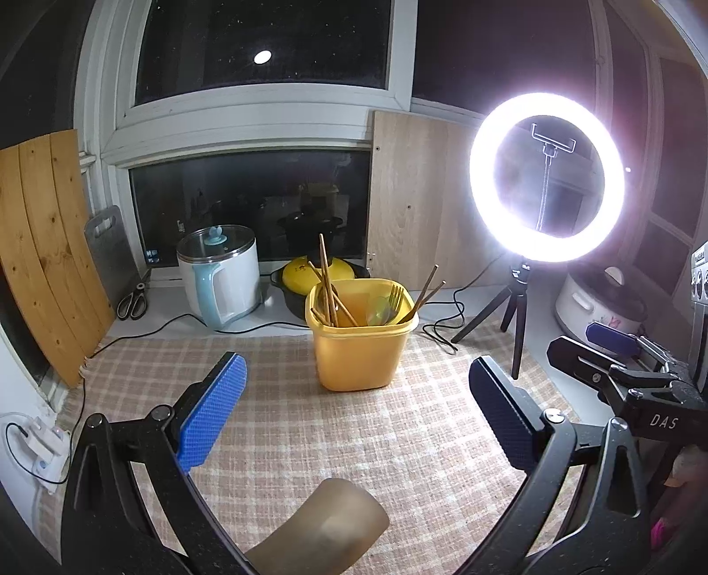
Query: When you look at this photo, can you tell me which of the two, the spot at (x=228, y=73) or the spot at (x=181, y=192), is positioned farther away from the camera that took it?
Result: spot at (x=181, y=192)
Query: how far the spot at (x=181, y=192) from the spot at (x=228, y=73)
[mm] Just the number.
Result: 309
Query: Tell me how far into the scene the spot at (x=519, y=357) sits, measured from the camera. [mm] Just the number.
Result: 418
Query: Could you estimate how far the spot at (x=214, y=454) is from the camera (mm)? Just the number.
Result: 275
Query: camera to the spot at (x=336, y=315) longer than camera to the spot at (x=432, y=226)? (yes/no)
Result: No
